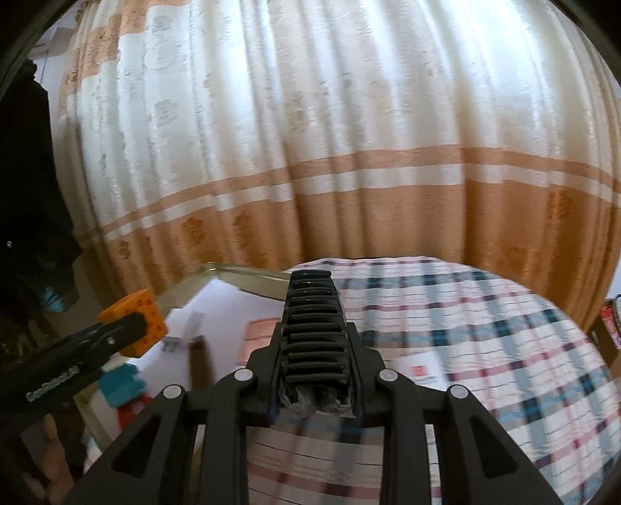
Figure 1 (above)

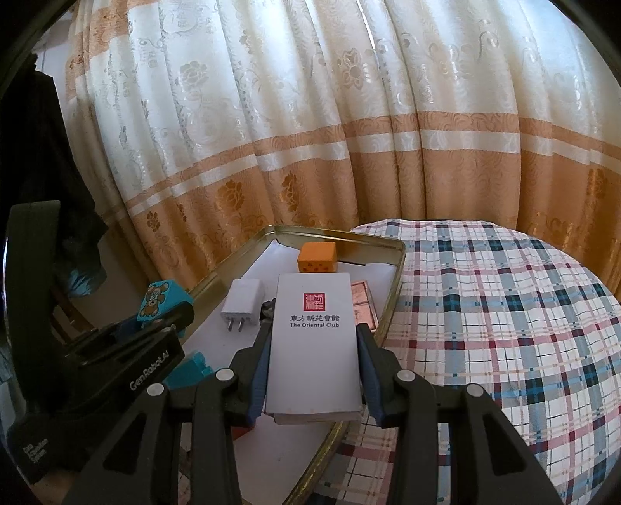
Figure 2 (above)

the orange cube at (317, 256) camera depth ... 27 centimetres
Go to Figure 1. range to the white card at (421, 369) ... 17 centimetres
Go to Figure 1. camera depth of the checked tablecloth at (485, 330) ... 21 centimetres
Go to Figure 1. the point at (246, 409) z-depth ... 7 centimetres
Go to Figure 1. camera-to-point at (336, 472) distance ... 13 centimetres
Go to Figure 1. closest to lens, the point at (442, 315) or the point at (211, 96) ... The point at (442, 315)
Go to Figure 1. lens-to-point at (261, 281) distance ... 33 centimetres
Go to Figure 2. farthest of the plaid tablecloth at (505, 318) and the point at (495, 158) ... The point at (495, 158)
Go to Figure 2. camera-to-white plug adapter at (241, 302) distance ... 25 centimetres
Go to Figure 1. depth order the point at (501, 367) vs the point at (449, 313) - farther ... The point at (449, 313)
